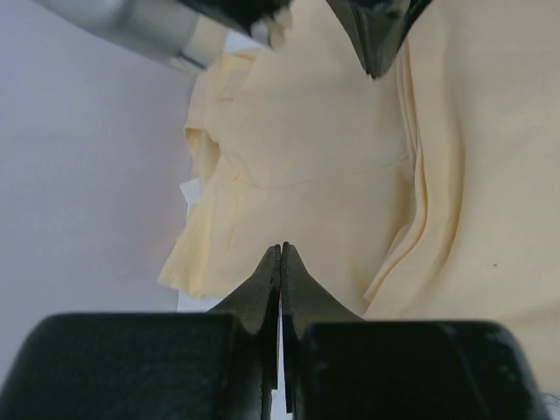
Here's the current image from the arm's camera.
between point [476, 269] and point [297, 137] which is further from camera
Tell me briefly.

Of point [476, 269] and point [297, 137], the more distant from the viewpoint is point [297, 137].

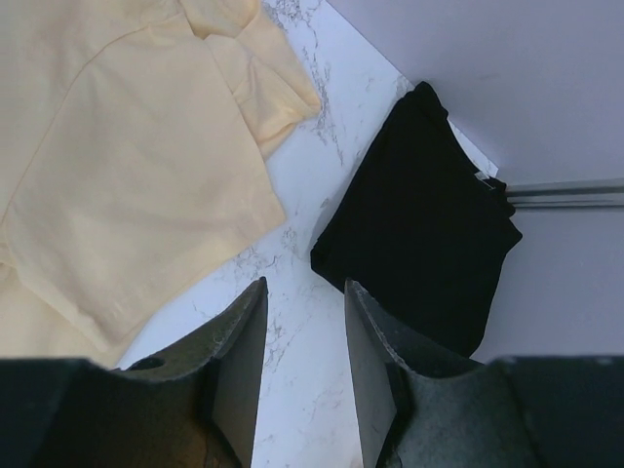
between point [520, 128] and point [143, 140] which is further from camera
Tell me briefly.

Of point [520, 128] and point [143, 140], the more distant from the viewpoint is point [520, 128].

